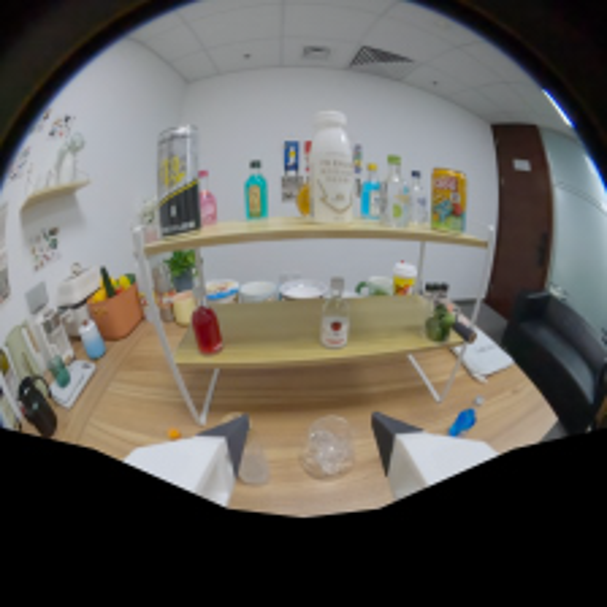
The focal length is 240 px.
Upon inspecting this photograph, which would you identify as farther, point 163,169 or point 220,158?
point 220,158

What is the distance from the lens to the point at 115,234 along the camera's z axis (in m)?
0.948

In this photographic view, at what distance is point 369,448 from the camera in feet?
1.091

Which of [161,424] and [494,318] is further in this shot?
[494,318]

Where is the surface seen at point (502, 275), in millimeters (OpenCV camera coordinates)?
(2534, -384, 2179)

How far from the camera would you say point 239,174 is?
1.767m

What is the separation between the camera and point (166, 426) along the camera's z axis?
357 millimetres

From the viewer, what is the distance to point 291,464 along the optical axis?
12.30 inches

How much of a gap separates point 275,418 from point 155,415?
252 mm

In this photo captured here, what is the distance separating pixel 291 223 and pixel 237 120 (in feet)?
6.699

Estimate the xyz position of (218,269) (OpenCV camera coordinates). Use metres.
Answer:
(-0.804, -0.335, 2.114)

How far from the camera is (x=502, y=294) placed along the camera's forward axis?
220.9cm

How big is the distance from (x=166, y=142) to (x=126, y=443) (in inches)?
19.85

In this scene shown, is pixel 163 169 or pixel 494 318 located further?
pixel 494 318

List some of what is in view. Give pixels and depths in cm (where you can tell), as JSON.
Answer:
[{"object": "tall white bottle", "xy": [331, 163], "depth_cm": 23.1}, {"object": "red bottle", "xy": [207, 326], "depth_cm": 30.2}, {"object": "wooden table", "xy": [285, 407], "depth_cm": 42.6}, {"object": "clear glass", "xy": [326, 445]}, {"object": "small clear bottle", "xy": [334, 318]}, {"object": "two-tier shelf", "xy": [318, 234], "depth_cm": 24.5}]

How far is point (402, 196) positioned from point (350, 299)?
0.268 metres

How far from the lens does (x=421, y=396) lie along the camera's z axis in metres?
0.426

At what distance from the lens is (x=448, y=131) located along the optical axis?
1616 mm
